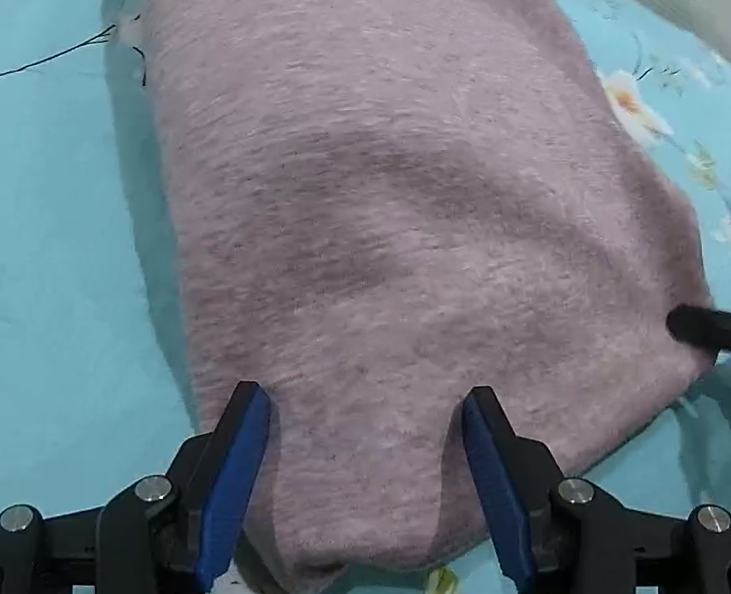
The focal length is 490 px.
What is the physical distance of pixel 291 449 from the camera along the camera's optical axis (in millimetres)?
111

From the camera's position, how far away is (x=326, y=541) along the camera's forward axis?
102mm

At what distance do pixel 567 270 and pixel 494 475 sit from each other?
9.1 centimetres

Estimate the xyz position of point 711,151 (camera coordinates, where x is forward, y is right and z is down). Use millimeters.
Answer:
(375, 341, -138)

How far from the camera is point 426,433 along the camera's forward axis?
0.12 meters

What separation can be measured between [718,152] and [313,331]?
1.568ft

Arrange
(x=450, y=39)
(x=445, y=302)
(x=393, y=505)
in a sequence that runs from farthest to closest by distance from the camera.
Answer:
(x=450, y=39)
(x=445, y=302)
(x=393, y=505)

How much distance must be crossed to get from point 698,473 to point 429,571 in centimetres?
15.4

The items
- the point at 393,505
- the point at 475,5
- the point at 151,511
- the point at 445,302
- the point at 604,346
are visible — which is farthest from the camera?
the point at 475,5

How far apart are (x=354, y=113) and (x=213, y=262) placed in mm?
57

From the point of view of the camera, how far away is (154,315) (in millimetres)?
131

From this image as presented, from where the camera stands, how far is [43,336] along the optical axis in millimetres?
114

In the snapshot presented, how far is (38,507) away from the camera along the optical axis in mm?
93

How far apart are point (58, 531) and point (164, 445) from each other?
0.05 m

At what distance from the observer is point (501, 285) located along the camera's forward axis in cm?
14.0

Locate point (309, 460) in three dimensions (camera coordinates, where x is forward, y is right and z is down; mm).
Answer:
(111, -13, 39)

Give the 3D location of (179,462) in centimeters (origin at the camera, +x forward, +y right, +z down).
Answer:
(8.4, -3.5, 3.2)

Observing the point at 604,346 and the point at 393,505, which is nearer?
the point at 393,505

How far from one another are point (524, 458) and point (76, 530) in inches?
3.32

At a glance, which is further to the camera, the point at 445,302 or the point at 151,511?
the point at 445,302

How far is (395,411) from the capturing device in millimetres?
117

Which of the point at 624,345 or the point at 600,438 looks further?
the point at 624,345

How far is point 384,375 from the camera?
0.12 metres
